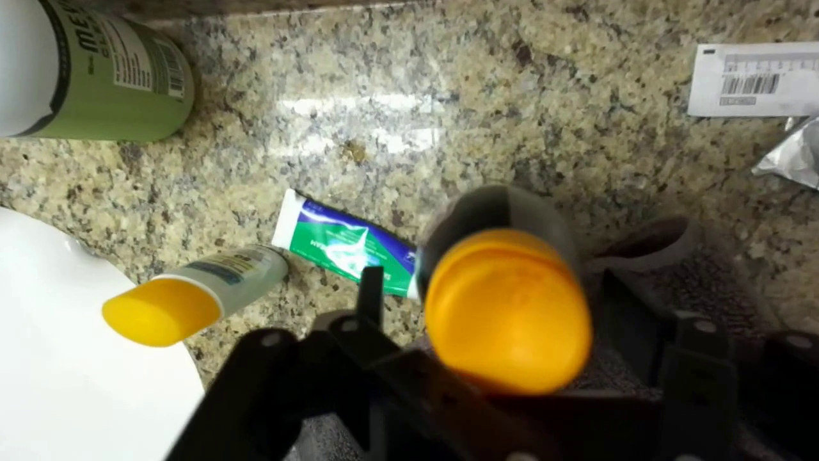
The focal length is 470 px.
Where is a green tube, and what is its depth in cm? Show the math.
Pixel: (349, 242)
Opposite edges: (334, 272), (357, 218)
Apparent size = sqrt((357 - 334)^2 + (272 - 218)^2) = 59 px
True size ≈ 3.5 cm
Depth = focal length * true size / apparent size = 470 * 3.5 / 59 = 27.9 cm
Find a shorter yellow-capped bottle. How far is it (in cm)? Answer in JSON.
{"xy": [199, 294], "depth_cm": 20.7}
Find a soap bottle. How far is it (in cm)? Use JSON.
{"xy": [115, 77], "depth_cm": 21.6}
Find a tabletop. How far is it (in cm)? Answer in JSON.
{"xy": [588, 96], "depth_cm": 25.1}
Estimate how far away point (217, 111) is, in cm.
28.0
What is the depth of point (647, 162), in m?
0.25
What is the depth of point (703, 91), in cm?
24.0
